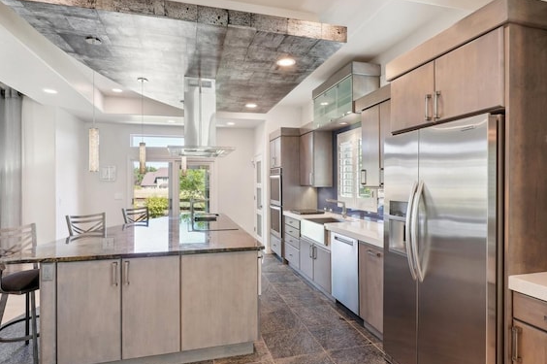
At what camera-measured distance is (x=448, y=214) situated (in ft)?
6.10

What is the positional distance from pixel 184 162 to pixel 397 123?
3346 mm

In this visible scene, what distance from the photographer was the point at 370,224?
369 centimetres

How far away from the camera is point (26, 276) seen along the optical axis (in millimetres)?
2498

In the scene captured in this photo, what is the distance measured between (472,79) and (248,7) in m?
1.79

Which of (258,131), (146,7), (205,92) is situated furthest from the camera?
(258,131)

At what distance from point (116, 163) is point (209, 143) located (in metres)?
3.92

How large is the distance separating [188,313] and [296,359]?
36.5 inches

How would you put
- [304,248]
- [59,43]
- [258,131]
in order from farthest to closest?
[258,131] > [304,248] > [59,43]

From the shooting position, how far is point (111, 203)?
677 centimetres

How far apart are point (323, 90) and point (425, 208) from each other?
9.08 ft

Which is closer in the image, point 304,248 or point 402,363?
point 402,363

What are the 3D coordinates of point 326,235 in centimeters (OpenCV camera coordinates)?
(64, 64, 386)

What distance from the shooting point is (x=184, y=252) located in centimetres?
245

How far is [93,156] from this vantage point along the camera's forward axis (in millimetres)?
3244

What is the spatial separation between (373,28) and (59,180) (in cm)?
517

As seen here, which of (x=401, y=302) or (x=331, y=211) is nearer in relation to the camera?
(x=401, y=302)

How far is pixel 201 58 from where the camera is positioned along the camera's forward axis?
3.01 metres

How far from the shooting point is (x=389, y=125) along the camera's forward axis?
9.71 ft

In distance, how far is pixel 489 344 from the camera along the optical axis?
1652 millimetres

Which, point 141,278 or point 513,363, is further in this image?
point 141,278

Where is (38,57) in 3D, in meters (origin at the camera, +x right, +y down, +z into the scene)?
(-2.29, -1.21, 3.16)

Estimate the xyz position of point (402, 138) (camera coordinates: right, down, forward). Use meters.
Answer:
(0.91, -0.31, 2.25)
